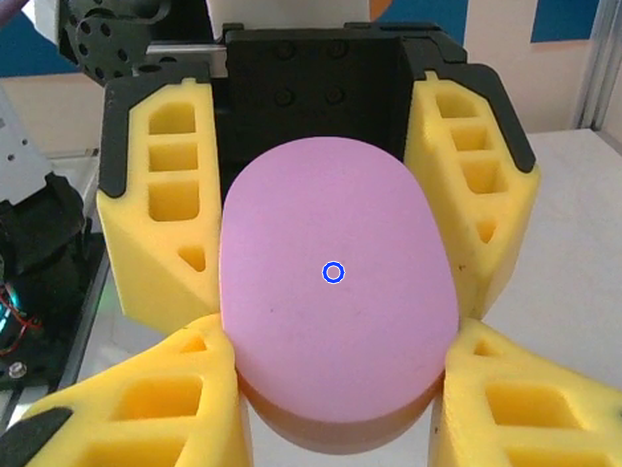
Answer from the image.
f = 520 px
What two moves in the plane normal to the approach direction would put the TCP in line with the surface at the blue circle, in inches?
Left: 0.1in, then up: 0.7in
